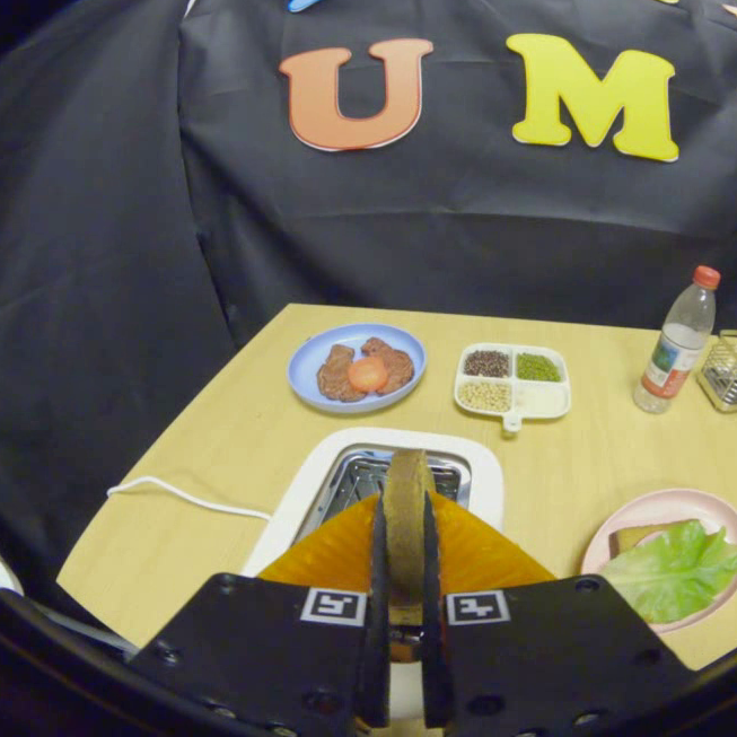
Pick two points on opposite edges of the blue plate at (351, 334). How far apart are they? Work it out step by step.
Actual size ≈ 20.0 cm
Edge pixels: (289, 382), (426, 355)
Apparent size = √((426 - 289)² + (382 - 355)²) = 140 px
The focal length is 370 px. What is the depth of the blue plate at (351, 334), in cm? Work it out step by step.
Distance from the camera = focal length · actual size / apparent size = 370 · 20.0 / 140 = 52.9 cm
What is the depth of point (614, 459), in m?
0.36
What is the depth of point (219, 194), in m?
0.65
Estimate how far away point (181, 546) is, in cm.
24.5
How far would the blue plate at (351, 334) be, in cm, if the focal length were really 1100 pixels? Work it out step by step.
Distance from the camera = focal length · actual size / apparent size = 1100 · 20.0 / 140 = 157.1 cm
